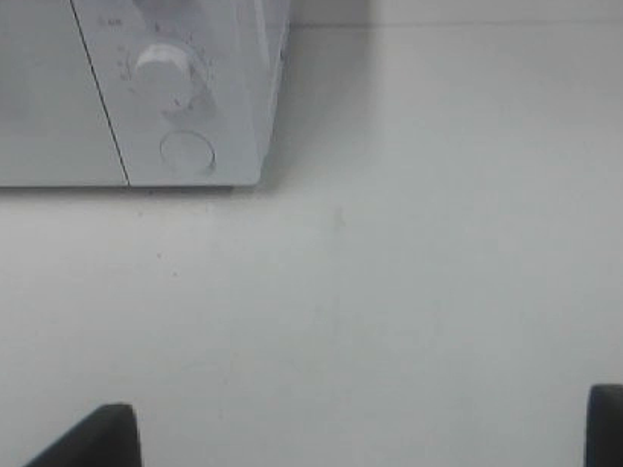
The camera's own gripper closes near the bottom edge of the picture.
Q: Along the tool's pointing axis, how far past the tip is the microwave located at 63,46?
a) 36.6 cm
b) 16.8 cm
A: a)
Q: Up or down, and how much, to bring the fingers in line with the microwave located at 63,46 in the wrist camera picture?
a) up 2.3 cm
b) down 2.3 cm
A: a)
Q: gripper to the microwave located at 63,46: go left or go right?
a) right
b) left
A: b)
